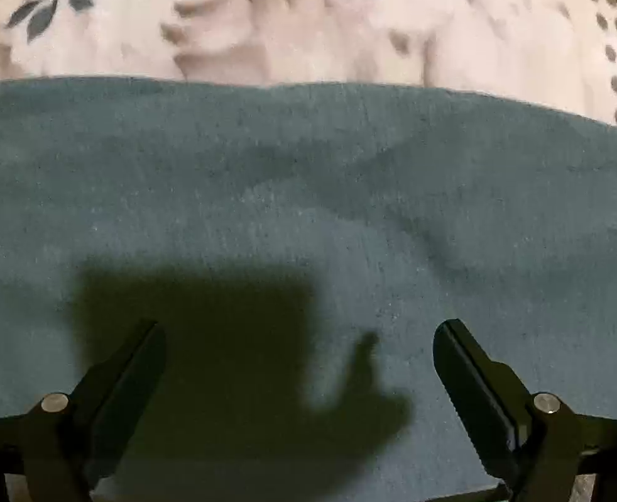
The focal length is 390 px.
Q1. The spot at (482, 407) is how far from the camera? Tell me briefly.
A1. It's 0.083 m away.

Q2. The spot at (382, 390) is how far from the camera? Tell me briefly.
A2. It's 0.156 m away.

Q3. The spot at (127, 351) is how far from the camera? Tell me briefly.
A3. It's 0.093 m away.

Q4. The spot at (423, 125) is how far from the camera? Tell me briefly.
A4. It's 0.153 m away.

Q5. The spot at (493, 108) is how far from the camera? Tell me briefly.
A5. It's 0.155 m away.

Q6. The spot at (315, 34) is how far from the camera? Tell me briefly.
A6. It's 0.153 m away.

